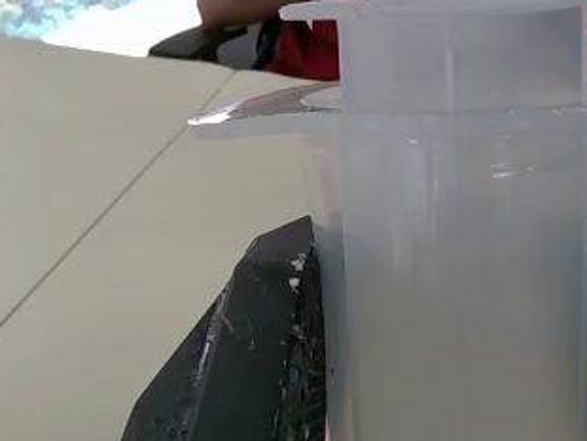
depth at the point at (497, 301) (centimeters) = 7.8
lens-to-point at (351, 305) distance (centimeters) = 8.5
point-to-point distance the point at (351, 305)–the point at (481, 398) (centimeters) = 1.8
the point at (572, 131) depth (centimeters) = 7.4
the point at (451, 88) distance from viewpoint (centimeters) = 7.7
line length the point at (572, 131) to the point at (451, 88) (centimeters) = 1.3
